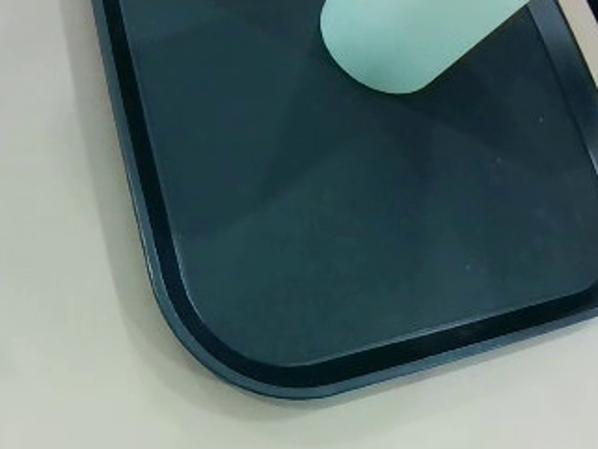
(1) Not the pixel distance, the real one: how far is the point at x=330, y=351 from the point at x=174, y=30? No need to be exact.
Solution: Roughly 163 mm
(2) From where the camera sits, does the point at x=250, y=41 lie nearer than the point at x=181, y=315? True or false?
Solution: False
(3) Depth-wise, the point at x=345, y=45 or the point at x=477, y=51: which comes first?
Solution: The point at x=345, y=45
(4) Under 160 mm from the camera, the point at x=107, y=207? True or false?
Solution: False
(5) Estimate how far from the lens the point at x=330, y=351 is. No need to be exact.
Solution: Roughly 278 mm
